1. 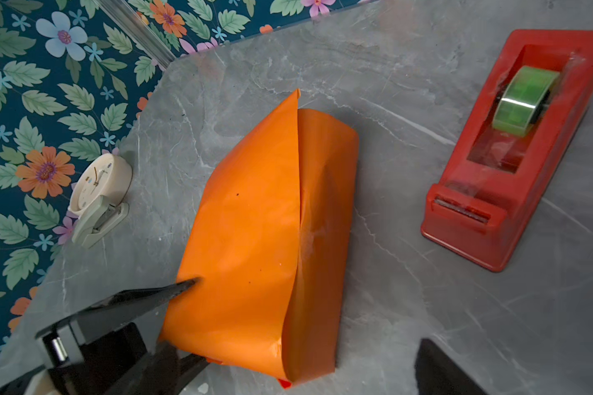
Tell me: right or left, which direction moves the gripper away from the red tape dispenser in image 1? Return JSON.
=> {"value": "left"}
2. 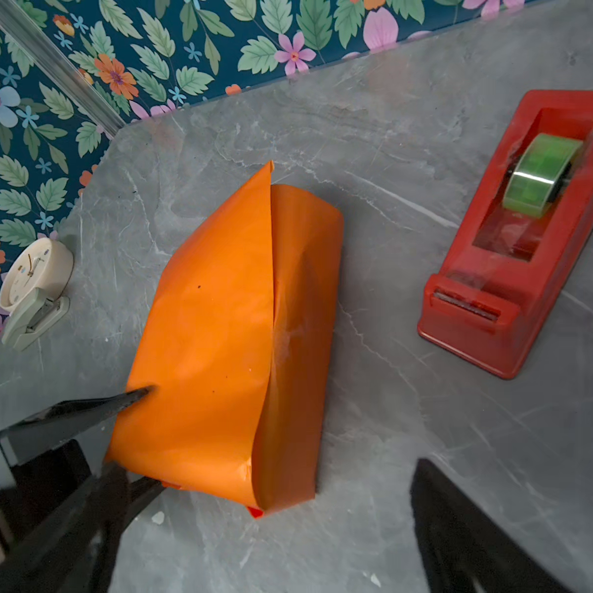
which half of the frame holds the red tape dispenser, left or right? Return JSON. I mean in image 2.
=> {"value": "right"}
